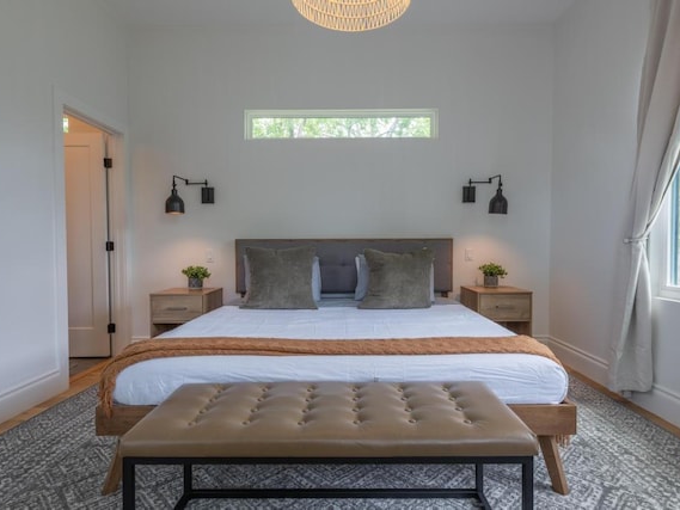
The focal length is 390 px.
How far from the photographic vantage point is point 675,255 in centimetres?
242

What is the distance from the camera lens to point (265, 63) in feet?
12.5

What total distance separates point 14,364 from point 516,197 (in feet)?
13.9

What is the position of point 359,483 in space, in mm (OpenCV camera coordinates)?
(87, 1033, 1775)

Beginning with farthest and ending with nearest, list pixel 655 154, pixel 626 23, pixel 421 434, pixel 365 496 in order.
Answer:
pixel 626 23, pixel 655 154, pixel 365 496, pixel 421 434

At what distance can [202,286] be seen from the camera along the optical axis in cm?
374

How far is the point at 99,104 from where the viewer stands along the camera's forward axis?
345 centimetres

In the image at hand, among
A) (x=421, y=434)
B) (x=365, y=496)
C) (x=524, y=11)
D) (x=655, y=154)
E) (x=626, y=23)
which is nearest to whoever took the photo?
(x=421, y=434)

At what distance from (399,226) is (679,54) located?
7.51 feet

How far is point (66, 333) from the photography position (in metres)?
3.03

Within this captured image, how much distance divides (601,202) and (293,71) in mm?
2961

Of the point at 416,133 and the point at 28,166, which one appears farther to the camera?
the point at 416,133

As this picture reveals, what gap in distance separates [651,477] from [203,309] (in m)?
3.13

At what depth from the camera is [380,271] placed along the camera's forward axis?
3115mm

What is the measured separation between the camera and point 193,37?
3.83 metres

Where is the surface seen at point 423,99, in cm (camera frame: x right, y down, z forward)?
(82, -151, 381)

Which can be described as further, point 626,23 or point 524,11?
point 524,11

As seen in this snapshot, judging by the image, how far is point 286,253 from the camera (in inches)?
126

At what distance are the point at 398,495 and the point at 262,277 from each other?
1.93m

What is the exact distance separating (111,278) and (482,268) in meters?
3.54

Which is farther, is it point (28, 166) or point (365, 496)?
point (28, 166)

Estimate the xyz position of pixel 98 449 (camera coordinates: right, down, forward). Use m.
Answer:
(-1.27, 1.03, 2.08)

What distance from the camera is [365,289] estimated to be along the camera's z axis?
131 inches
